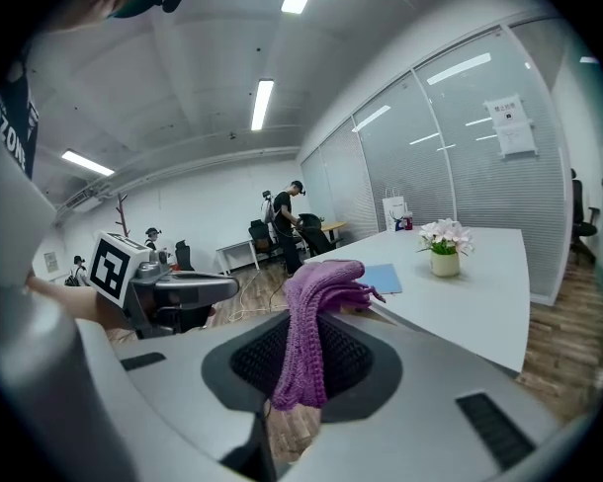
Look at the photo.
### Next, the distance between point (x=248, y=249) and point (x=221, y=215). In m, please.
1.14

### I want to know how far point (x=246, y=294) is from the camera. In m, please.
2.41

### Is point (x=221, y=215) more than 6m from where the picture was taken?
nope

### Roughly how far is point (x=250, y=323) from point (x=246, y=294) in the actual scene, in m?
2.66

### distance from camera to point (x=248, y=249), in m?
3.94

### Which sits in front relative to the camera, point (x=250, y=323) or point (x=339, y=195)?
point (x=250, y=323)

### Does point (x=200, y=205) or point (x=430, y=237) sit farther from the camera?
point (x=200, y=205)

